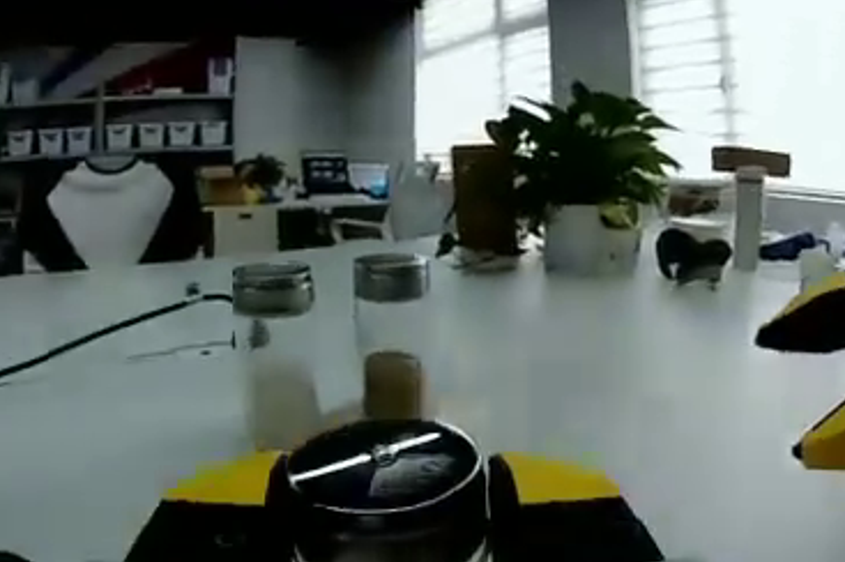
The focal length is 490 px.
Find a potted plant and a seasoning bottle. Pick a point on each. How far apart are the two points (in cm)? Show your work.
Potted plant: at (588, 157), depth ≈ 84.2 cm
Seasoning bottle: at (270, 293), depth ≈ 28.7 cm
Gap across the image ≈ 47.4 cm
Depth gap = 84.2 − 28.7 = 55.5 cm
Straight-line distance = √(gap across the image² + depth gap²) = √(47.4² + 55.5²) = 73.0 cm
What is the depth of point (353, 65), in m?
5.353
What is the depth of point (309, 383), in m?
0.312
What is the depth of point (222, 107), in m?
4.745
